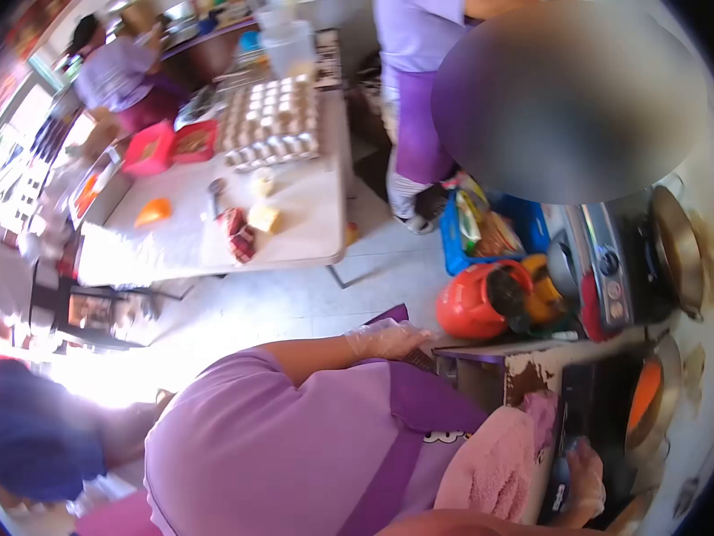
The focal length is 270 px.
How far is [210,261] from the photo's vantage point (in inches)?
26.74

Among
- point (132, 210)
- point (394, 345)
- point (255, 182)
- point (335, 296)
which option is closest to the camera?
point (394, 345)

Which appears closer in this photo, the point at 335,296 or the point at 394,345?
the point at 394,345

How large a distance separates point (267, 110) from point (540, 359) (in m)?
0.953

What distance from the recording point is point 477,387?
79.6 cm

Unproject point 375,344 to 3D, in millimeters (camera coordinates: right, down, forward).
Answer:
(32, 127, 444)

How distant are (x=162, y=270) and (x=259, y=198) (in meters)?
0.397

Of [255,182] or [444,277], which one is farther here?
[444,277]

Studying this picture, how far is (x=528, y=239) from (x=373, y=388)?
49.81 inches

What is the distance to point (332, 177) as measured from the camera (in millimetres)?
737

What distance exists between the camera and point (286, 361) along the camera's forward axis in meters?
0.402

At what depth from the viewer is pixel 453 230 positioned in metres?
1.272

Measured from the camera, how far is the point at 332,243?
2.337ft

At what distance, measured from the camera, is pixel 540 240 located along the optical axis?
1.125 metres

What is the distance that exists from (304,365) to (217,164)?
738 mm

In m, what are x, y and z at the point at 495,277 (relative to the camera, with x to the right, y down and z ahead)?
(0.454, 0.028, 0.815)

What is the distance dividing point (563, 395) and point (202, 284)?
5.777 feet

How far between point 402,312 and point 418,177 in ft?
1.858

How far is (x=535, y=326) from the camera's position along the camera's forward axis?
0.963 metres

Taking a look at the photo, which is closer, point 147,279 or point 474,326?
point 147,279

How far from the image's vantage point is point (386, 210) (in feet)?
4.877

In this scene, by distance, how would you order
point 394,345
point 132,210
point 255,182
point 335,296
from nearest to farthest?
point 394,345
point 255,182
point 132,210
point 335,296

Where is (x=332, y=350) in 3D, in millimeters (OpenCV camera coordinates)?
(-38, 132, 425)
